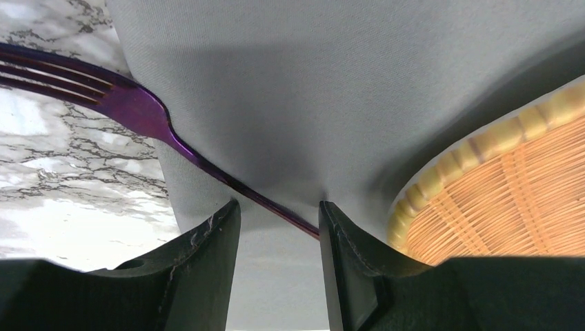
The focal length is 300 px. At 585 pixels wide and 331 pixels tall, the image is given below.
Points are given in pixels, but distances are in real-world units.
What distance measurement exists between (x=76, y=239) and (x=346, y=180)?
164 millimetres

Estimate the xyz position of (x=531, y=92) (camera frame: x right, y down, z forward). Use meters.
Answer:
(0.086, -0.028, 0.108)

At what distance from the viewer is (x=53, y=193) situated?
0.148 metres

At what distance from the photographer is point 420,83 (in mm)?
107

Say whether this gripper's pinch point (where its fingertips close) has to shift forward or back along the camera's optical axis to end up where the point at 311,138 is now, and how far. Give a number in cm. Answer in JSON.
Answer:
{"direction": "back", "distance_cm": 2.4}

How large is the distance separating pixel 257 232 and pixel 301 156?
0.062 metres

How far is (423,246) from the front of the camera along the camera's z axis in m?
0.151

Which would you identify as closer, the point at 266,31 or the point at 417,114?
the point at 266,31

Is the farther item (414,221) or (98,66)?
(414,221)

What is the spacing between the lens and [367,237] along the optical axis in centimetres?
9.5

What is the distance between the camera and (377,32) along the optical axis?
0.096m

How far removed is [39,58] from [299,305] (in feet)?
0.731

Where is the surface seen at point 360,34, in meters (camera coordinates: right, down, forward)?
(0.021, -0.043, 0.096)

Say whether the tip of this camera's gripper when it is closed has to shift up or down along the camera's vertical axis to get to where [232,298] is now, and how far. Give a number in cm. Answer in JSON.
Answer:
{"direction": "down", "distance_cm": 7.9}

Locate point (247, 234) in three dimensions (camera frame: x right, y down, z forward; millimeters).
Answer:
(-28, 38, 172)

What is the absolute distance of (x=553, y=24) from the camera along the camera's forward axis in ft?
0.302

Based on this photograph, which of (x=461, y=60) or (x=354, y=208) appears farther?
(x=354, y=208)

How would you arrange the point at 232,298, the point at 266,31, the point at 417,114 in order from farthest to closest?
the point at 232,298 → the point at 417,114 → the point at 266,31

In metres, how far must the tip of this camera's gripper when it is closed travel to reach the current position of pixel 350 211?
0.038

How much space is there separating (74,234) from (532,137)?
22.6 centimetres

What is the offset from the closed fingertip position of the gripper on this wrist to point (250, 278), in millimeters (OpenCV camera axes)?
(-24, 57, 58)

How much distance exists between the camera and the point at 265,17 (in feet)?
0.304

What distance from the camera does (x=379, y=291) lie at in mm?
51

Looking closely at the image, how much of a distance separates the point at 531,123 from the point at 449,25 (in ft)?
0.131

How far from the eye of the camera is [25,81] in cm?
10.6

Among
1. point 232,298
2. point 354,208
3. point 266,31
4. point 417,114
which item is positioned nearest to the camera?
point 266,31

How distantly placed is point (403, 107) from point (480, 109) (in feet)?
0.097
